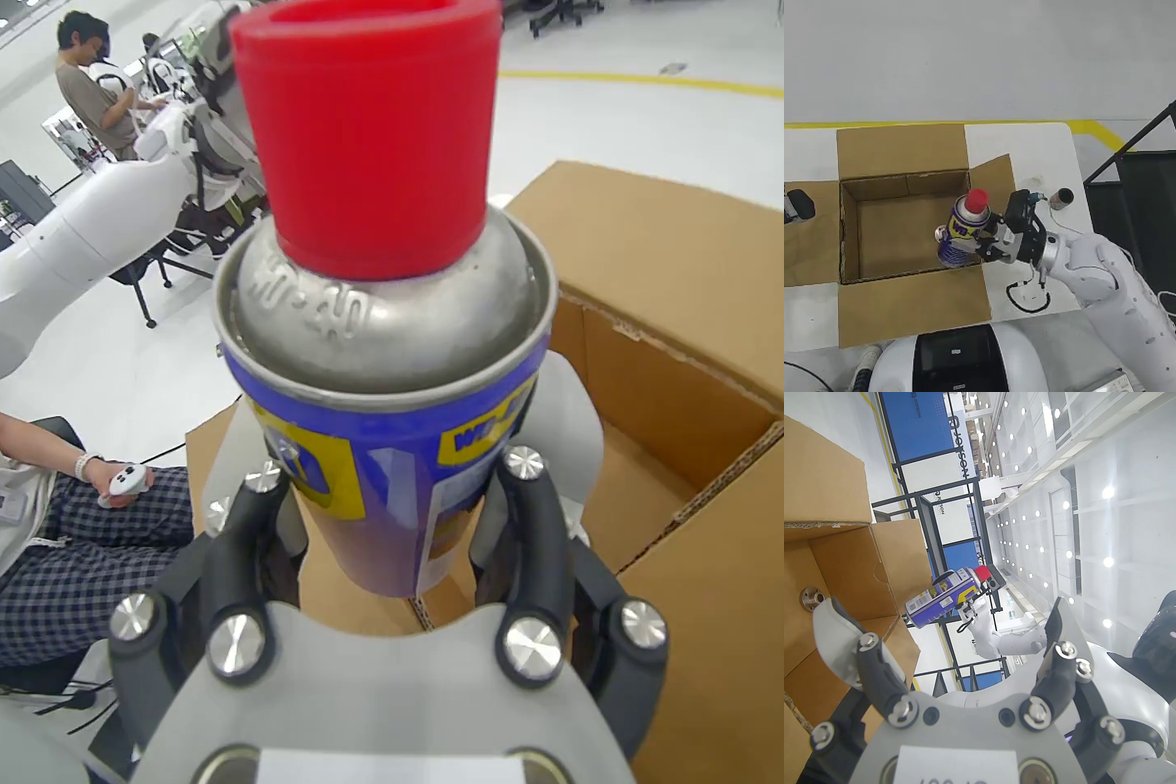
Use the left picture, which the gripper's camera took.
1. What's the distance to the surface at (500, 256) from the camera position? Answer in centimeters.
6.7 centimeters
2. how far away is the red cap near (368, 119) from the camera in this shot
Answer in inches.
1.7 inches
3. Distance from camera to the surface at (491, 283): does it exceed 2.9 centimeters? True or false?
true
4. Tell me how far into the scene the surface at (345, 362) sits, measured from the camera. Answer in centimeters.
6.2 centimeters
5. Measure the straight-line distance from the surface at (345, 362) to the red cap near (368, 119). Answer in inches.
1.3 inches
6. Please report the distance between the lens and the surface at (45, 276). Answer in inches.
15.1 inches
